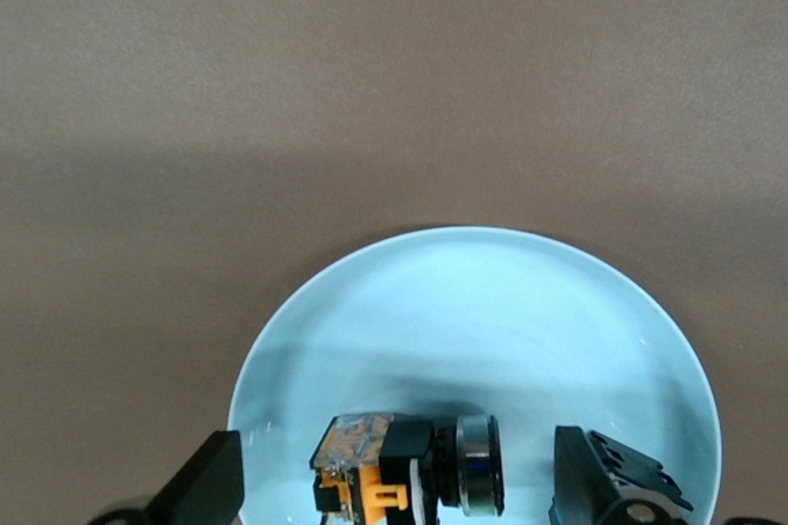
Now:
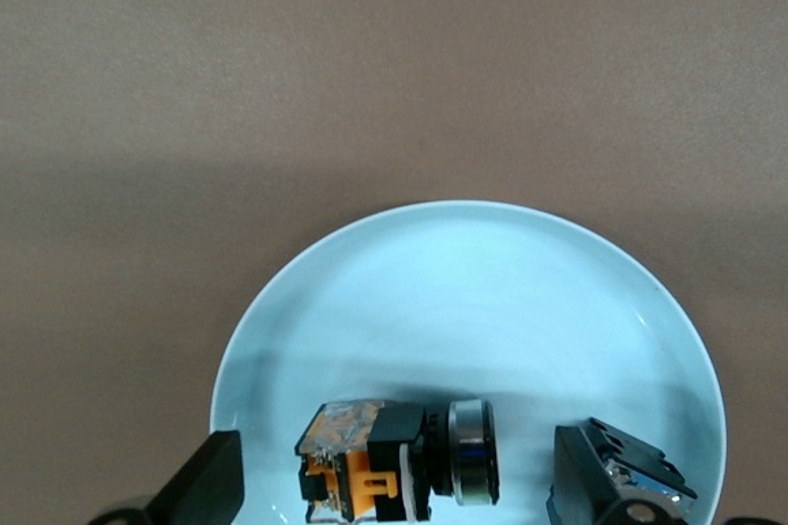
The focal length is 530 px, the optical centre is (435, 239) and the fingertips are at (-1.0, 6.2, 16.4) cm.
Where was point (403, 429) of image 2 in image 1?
[413, 444]
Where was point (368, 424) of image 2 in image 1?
[379, 438]
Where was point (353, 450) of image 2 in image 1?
[365, 464]
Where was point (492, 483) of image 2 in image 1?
[498, 495]
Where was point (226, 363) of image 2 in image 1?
[244, 376]
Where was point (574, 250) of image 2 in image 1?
[578, 273]
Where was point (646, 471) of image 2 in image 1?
[645, 484]
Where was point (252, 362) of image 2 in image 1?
[269, 376]
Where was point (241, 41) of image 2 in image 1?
[256, 68]
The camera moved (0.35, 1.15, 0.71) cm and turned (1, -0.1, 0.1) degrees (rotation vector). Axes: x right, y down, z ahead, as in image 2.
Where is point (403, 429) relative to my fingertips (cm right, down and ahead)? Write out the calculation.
Match in image 1: (413, 444)
Lens distortion: small
Without the rotation = (413, 444) rotated by (-1, 0.1, -0.1) degrees = (414, 455)
Shift in y = 455 - 429 = 26 px
Pixels from centre = 455 - 239 = 216 px
Depth = (focal length × move down - pixels from centre × move ahead) / shift = (530 × 1.15 - 216 × 0.71) / 26 = (609.5 - 153.36) / 26 = 456.14 / 26 = 17.5 cm
Right of the camera = (x - centre x) × depth / focal length = (403 - 435) × 17.5 / 530 = -1.1 cm
Down from the camera = (y - centre y) × depth / focal length = (429 - 239) × 17.5 / 530 = 6.3 cm
From the fingertips = (right, down, depth) - fingertips = (-1.1, 6.3, 17.5) - (-1.0, 6.2, 16.4) = (-0.1, 0.1, 1.1) cm
Would closing now pinch that exact spot? maybe
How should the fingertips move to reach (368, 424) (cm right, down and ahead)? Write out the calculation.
Match in image 1: (379, 438)
Lens distortion: small
Without the rotation = (379, 438) rotated by (-1, 0.1, -0.1) degrees = (380, 449)
Shift in y = 449 - 424 = 25 px
Pixels from centre = 449 - 239 = 210 px
Depth = (focal length × move down - pixels from centre × move ahead) / shift = (530 × 1.15 - 210 × 0.71) / 25 = (609.5 - 149.1) / 25 = 460.4 / 25 = 18.4 cm
Right of the camera = (x - centre x) × depth / focal length = (368 - 435) × 18.4 / 530 = -2.3 cm
Down from the camera = (y - centre y) × depth / focal length = (424 - 239) × 18.4 / 530 = 6.4 cm
From the fingertips = (right, down, depth) - fingertips = (-2.3, 6.4, 18.4) - (-1.0, 6.2, 16.4) = (-1.3, 0.2, 2.0) cm
Would closing now pinch that exact spot? no
